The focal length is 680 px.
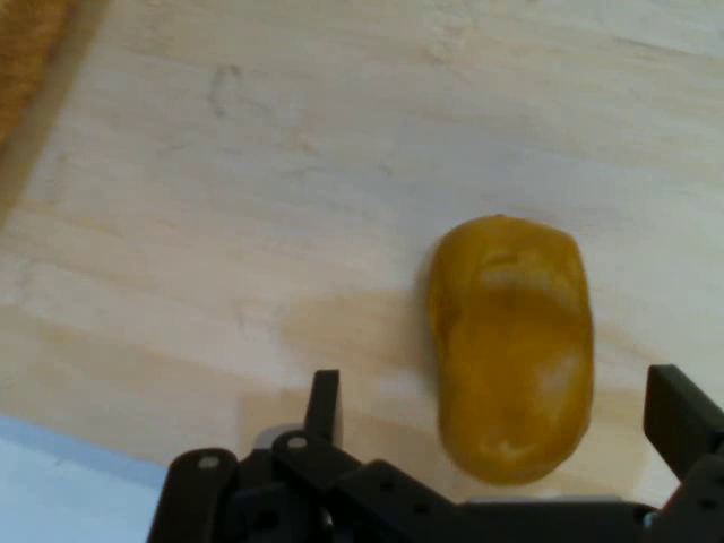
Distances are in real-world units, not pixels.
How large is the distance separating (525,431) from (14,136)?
0.241 metres

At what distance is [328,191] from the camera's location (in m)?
0.276

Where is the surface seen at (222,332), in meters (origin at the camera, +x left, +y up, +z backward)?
(0.057, -0.025, -0.278)

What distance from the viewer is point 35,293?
0.290 m

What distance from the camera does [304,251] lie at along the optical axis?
10.86 inches

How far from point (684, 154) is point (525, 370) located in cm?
10.6

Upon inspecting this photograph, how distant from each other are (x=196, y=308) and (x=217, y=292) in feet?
0.036

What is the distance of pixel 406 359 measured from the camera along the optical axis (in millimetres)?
267

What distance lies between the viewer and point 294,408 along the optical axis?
272 mm

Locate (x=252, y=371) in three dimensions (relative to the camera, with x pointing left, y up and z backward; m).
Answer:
(0.044, -0.041, -0.276)

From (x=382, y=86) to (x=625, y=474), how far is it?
17.5 cm

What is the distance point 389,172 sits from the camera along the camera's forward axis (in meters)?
0.272

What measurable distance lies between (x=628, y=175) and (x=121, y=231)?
0.667 ft

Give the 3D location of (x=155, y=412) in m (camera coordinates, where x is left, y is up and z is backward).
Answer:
(0.084, -0.058, -0.281)

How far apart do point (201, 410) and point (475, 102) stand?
6.47 inches

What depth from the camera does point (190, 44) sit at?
28.8cm

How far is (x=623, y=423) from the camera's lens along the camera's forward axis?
0.836ft

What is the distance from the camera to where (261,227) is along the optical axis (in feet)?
0.916
